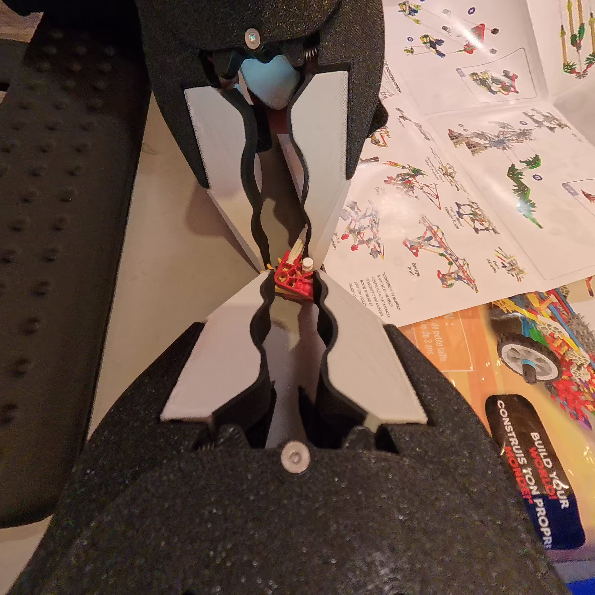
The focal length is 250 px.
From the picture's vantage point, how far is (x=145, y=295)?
0.542 feet

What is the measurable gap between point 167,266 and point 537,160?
1.012 ft

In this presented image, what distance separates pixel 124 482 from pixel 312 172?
129mm

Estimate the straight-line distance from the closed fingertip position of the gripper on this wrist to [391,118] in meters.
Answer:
0.17

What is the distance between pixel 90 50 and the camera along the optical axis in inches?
8.47

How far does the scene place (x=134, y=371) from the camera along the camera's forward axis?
0.15 m

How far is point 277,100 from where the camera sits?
12.9 cm

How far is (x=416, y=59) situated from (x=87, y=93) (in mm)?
316

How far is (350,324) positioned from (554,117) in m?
0.33

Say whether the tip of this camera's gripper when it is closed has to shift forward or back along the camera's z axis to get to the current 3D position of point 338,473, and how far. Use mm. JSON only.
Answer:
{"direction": "back", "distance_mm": 104}

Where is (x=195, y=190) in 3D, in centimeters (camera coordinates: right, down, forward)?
(-8.0, -8.4, 19.7)

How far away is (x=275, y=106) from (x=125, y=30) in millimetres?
224

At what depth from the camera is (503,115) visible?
0.784 ft

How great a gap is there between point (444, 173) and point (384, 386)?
200mm

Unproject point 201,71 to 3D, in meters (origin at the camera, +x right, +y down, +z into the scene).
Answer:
(-0.040, -0.093, 0.103)

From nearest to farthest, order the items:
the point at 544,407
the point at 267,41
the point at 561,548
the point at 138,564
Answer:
the point at 138,564
the point at 267,41
the point at 561,548
the point at 544,407

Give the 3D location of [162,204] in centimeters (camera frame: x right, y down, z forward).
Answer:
(-10.3, -7.1, 19.0)

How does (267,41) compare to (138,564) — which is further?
(267,41)

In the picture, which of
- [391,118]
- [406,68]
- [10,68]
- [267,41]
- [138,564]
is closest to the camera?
[138,564]

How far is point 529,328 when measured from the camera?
16.6 cm

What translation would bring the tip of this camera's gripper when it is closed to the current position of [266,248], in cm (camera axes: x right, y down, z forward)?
(-2.0, -1.5, 0.1)

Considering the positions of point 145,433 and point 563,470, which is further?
point 563,470

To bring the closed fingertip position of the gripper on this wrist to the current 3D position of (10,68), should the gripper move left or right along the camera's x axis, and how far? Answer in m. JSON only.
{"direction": "left", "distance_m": 0.436}

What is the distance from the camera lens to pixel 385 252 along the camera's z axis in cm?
16.7

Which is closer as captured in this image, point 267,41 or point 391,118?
point 267,41

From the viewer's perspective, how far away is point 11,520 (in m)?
0.11

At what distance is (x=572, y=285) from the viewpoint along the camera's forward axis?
0.583 feet
